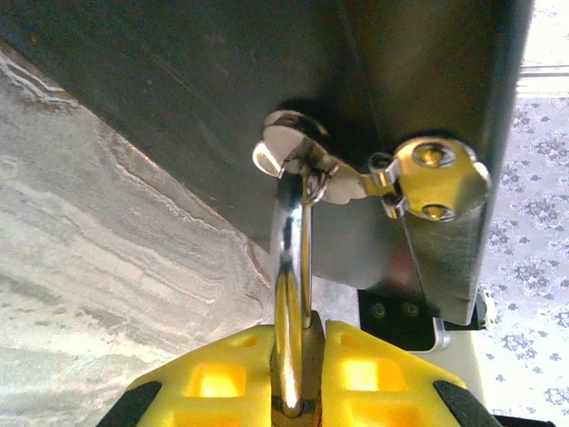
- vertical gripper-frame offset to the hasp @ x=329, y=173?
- 4.9 centimetres up
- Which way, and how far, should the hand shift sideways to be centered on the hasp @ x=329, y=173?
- 0.7 centimetres right
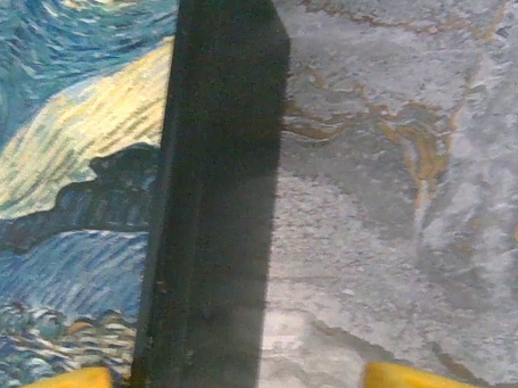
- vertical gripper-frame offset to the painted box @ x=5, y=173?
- 3.3 centimetres up
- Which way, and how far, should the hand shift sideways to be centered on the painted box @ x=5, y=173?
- 6.1 centimetres left
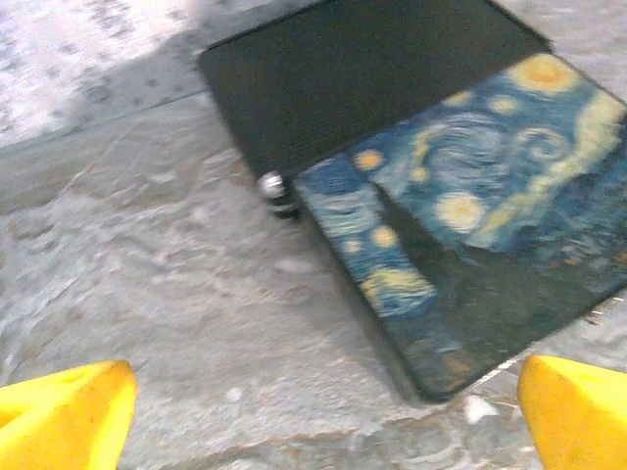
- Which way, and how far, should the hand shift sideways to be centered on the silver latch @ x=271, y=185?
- 4.1 centimetres left
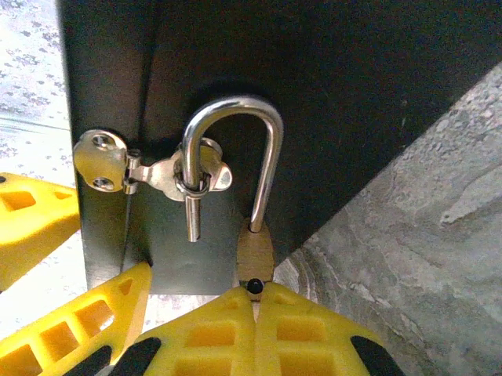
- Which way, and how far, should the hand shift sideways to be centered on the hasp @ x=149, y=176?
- 2.9 centimetres left
